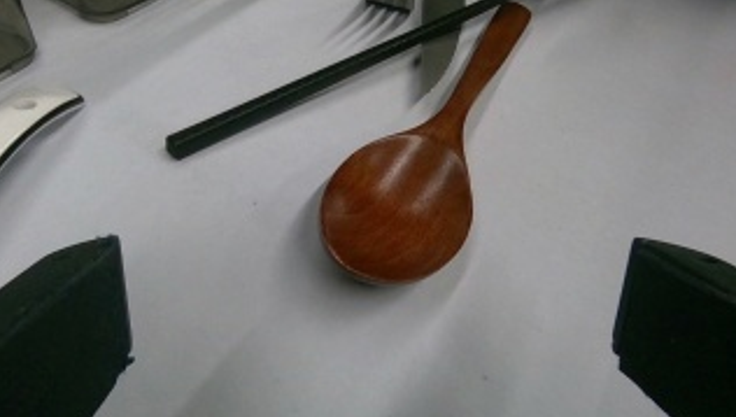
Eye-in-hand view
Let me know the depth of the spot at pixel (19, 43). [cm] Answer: about 16.2 centimetres
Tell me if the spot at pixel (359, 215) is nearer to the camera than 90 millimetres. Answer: no
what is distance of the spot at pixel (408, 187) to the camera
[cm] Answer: about 14.5 centimetres
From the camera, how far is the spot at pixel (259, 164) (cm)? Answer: about 16.2 centimetres
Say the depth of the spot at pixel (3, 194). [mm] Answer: about 135 millimetres
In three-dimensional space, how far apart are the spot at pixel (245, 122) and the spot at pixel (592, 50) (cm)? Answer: about 17.4 centimetres
